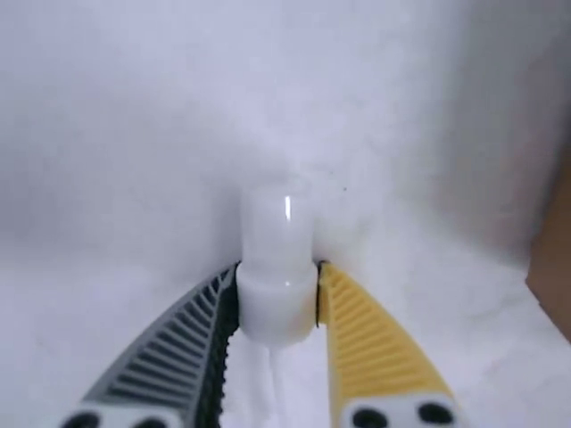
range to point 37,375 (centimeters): 15.8
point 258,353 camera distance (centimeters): 14.8
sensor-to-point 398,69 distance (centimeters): 10.8
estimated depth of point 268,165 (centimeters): 12.0
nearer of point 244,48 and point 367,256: point 244,48
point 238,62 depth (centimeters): 10.7
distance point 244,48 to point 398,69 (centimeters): 4.1
